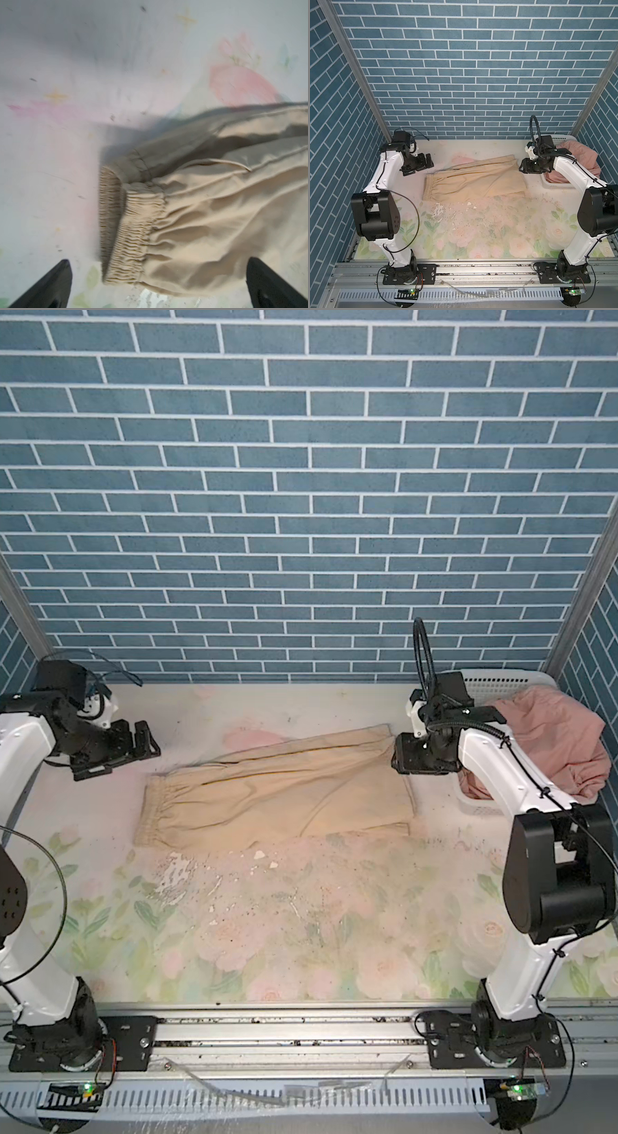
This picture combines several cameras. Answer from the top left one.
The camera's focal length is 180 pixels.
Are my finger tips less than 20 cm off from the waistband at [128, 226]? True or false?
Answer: true
